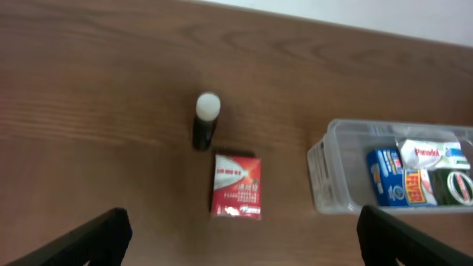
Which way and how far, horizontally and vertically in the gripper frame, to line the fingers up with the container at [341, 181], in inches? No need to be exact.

You'd move 5in right and 5in down.

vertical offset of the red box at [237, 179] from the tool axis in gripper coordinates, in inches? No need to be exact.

Move the gripper 6in down.

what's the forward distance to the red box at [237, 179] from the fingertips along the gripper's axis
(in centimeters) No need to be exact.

The red box at [237, 179] is 21cm ahead.

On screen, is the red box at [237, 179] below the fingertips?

No.

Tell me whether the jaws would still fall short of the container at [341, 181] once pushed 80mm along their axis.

yes

